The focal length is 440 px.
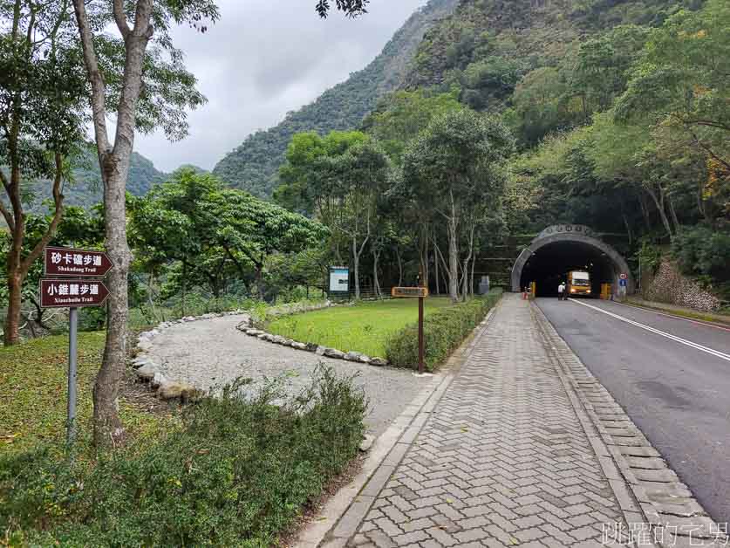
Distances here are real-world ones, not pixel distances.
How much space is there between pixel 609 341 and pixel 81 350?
13437 millimetres

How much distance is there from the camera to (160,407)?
18.9 ft

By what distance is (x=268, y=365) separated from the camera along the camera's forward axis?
350 inches

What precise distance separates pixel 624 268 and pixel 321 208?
79.3 ft

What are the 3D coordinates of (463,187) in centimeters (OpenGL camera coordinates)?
(501, 442, -2234)

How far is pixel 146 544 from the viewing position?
2070 mm

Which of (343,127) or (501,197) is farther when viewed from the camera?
(343,127)

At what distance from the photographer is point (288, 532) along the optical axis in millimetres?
2908

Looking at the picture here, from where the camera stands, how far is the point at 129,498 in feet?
7.68

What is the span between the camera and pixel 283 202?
106 feet

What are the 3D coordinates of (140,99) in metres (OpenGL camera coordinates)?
(-4.60, 3.57, -9.01)

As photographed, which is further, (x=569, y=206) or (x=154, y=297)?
(x=569, y=206)

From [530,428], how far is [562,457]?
33.4 inches

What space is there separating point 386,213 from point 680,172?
16.6m

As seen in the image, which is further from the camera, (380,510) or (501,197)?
(501,197)

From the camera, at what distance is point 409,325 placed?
956cm

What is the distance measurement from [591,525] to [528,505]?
0.44 meters

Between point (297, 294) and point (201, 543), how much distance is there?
26.0 m

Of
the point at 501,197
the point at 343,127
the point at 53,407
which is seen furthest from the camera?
the point at 343,127

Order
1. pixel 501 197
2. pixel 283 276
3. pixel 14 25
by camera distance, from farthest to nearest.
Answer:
pixel 283 276 → pixel 501 197 → pixel 14 25

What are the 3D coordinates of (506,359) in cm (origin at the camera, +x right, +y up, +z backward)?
(307, -187, -955)

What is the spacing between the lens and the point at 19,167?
1053 centimetres

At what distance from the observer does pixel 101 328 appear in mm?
15703
